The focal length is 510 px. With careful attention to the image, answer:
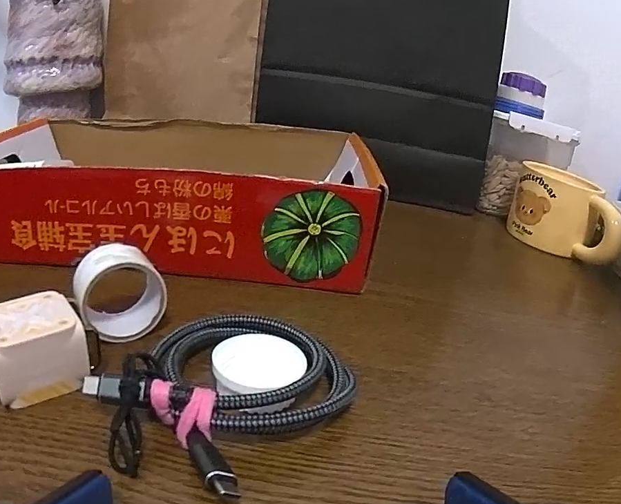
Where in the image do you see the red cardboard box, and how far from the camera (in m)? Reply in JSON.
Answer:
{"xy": [148, 222], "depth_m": 0.299}

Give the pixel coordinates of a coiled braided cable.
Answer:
[317, 416]

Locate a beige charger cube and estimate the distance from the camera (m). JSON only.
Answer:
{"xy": [34, 346], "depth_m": 0.180}

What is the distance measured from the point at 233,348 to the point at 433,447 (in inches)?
3.74

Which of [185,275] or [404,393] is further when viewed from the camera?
[185,275]

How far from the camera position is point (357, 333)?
0.276m

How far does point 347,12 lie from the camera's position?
1.634 feet

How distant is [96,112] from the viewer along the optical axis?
2.094 ft

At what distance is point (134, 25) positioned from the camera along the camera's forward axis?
0.574 meters

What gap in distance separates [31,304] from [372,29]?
1.429ft

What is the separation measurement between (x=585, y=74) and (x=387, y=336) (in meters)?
0.533

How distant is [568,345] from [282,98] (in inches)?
14.79

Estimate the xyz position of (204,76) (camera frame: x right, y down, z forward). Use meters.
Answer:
(-0.119, -0.209, 0.569)

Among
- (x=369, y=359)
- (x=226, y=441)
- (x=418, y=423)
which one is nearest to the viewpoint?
(x=226, y=441)

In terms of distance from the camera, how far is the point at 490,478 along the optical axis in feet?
0.598

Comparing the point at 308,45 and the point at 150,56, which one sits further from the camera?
the point at 150,56

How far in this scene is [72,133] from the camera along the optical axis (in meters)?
0.489

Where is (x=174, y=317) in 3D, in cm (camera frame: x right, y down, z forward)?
(-7.2, 3.4, 26.6)

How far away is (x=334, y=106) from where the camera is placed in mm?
531

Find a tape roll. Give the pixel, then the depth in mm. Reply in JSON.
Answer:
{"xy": [121, 291], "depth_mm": 286}

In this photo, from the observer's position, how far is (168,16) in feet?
1.837
